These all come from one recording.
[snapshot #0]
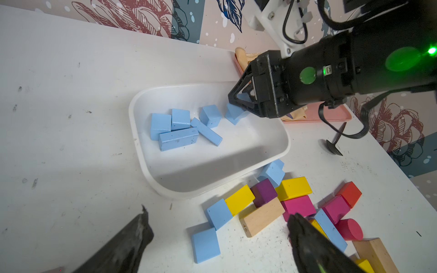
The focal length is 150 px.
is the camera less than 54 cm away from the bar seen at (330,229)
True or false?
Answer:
True
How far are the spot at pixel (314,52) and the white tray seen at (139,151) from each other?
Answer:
20.5 cm
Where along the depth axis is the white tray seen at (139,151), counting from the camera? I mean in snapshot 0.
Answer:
17.3 cm
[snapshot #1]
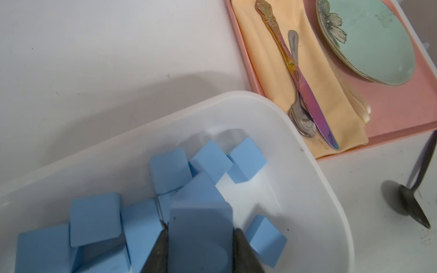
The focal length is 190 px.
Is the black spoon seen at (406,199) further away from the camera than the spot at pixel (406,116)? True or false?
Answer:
False
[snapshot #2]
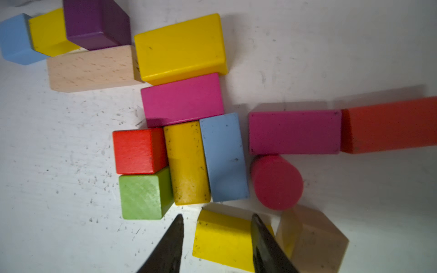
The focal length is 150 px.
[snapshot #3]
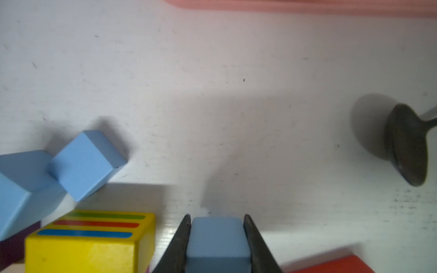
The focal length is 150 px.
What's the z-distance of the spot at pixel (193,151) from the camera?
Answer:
11.0 cm
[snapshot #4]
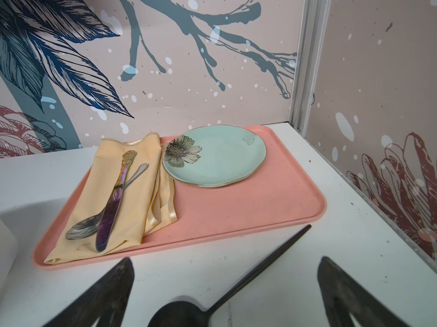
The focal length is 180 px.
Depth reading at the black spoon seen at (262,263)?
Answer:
20.4 cm
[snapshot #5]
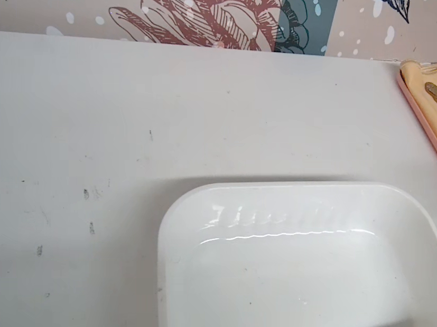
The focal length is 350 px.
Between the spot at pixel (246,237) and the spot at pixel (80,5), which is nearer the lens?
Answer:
The spot at pixel (246,237)
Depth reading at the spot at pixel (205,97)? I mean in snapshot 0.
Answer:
29.4 cm
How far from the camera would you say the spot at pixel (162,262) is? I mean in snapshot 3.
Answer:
6.2 cm
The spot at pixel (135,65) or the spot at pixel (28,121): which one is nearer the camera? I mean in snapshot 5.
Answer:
The spot at pixel (28,121)
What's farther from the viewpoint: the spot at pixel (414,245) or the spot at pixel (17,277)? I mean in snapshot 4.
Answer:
The spot at pixel (414,245)
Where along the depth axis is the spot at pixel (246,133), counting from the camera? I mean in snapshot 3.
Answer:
11.1 cm
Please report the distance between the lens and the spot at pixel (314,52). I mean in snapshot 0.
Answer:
14.6 cm
